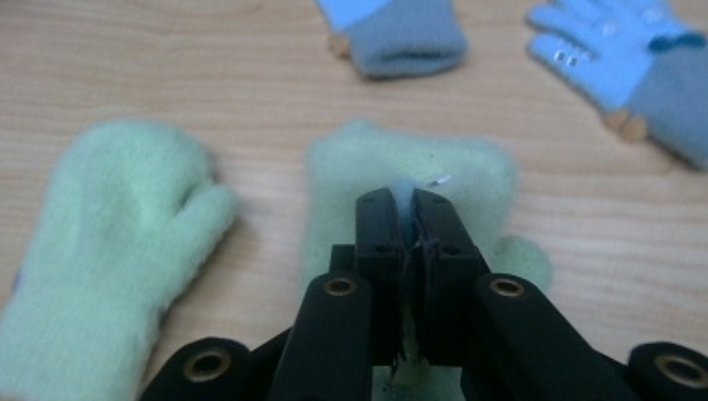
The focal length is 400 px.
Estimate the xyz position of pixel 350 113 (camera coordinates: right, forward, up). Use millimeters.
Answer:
(-2, 203, 44)

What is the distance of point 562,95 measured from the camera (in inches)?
7.83

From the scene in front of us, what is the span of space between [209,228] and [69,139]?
117mm

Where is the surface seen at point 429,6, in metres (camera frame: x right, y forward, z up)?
(0.042, 0.222, 0.107)

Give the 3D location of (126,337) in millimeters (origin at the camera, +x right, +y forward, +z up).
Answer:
(-75, 133, -45)

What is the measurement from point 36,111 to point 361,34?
0.602ft

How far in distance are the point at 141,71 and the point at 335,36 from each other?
114 mm

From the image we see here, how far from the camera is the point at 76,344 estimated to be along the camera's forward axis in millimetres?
133

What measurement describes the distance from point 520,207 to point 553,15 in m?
0.126

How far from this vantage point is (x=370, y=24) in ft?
0.723

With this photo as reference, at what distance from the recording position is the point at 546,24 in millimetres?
220

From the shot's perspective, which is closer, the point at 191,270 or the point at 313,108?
the point at 191,270

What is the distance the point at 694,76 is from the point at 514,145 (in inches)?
3.34

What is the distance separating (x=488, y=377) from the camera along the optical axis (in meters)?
0.063

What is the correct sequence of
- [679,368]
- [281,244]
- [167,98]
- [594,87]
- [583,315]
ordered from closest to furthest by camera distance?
[679,368], [583,315], [281,244], [594,87], [167,98]

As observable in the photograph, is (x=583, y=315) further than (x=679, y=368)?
Yes

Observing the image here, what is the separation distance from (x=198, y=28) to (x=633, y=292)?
267mm

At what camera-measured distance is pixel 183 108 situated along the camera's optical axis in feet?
0.707

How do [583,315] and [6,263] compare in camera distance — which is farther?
[6,263]

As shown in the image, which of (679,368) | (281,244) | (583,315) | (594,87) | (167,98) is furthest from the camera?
(167,98)

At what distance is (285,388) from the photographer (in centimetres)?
4.8

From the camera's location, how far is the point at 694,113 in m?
0.166

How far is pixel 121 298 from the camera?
0.139 metres
